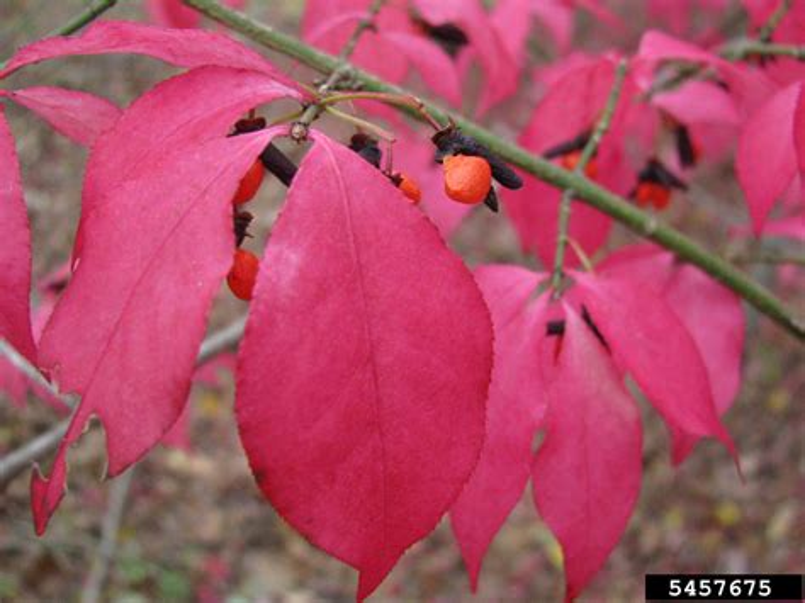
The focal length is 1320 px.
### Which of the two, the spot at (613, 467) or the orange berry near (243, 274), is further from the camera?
the spot at (613, 467)

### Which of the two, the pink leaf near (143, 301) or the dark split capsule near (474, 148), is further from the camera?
the dark split capsule

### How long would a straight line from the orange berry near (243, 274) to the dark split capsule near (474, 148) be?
3.6 centimetres

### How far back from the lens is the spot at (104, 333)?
15.7 centimetres

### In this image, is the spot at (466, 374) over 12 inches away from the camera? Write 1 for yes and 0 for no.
0

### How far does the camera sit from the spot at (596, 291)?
22.1 centimetres

